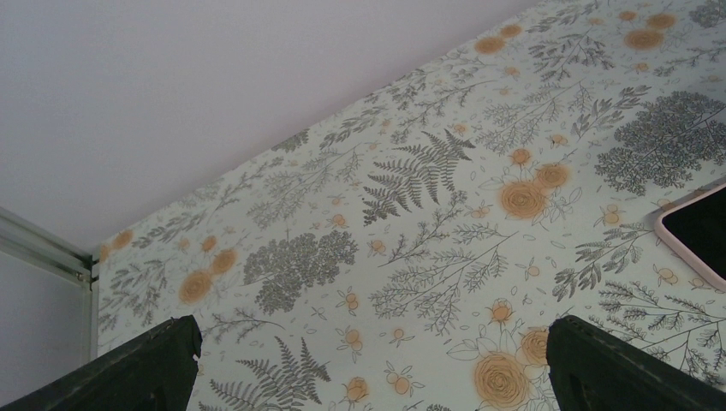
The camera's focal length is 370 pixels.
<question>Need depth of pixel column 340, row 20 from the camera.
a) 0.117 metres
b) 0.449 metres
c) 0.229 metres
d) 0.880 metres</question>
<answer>b)</answer>
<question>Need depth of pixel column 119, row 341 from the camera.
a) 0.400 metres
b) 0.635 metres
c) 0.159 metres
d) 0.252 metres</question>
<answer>a)</answer>
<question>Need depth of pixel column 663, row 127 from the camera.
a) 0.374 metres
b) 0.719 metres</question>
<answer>a)</answer>
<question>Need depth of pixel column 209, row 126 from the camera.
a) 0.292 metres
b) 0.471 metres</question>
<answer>b)</answer>
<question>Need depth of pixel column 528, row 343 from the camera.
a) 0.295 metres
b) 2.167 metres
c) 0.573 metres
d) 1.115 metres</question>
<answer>a)</answer>
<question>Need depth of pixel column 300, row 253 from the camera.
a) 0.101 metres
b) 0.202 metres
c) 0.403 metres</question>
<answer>c)</answer>
